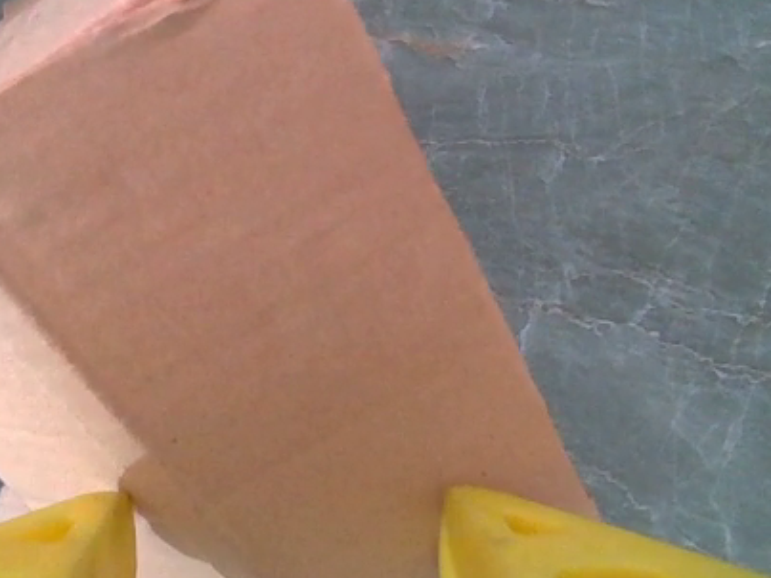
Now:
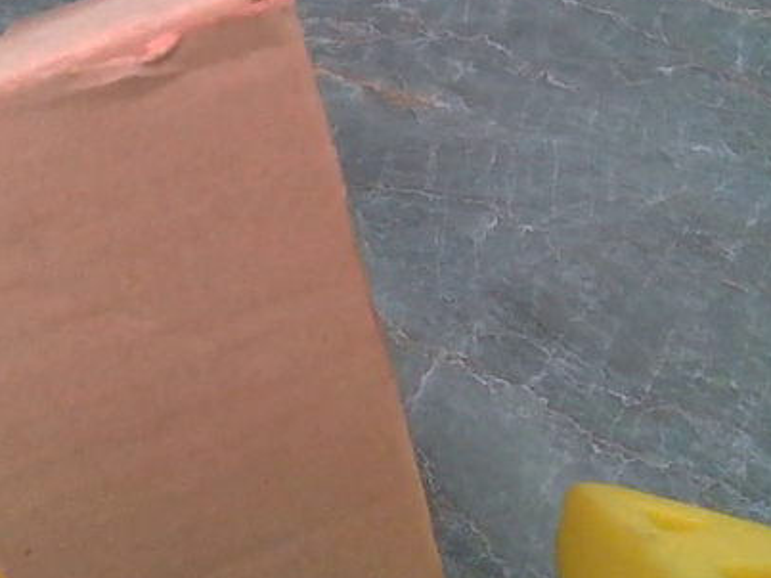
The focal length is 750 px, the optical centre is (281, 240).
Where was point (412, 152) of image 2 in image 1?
[459, 101]
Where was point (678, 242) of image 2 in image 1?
[761, 145]
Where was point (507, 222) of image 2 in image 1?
[576, 157]
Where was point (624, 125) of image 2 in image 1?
[678, 33]
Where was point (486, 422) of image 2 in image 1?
[599, 367]
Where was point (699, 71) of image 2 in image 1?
out of view
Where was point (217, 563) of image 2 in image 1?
moved
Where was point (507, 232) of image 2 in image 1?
[579, 167]
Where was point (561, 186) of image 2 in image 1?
[625, 109]
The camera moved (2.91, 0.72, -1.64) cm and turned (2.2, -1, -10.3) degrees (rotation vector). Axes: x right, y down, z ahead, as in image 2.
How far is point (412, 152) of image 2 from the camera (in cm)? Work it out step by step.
Same point in image 1: (459, 101)
Lens distortion: small
Corrected for the turn = (459, 101) rotated by (-2.2, 1, 10.3) degrees = (491, 165)
Disparity in x = 491 - 412 = 79 px
Pixels from centre = 491 - 281 = 210 px
Depth = (focal length · move right - pixels from centre · move ahead) / disparity = (750 · 2.91 - 210 · (-1.64)) / 79 = (2182.5 - (-344.4)) / 79 = 2526.9 / 79 = 32.0 cm
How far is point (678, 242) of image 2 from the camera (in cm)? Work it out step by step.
Same point in image 1: (761, 145)
Lens distortion: small
Corrected for the turn = (761, 145) rotated by (-2.2, 1, 10.3) degrees = (785, 262)
Disparity in x = 785 - 678 = 107 px
Pixels from centre = 785 - 281 = 504 px
Depth = (focal length · move right - pixels from centre · move ahead) / disparity = (750 · 2.91 - 504 · (-1.64)) / 107 = (2182.5 - (-826.56)) / 107 = 3009.06 / 107 = 28.1 cm
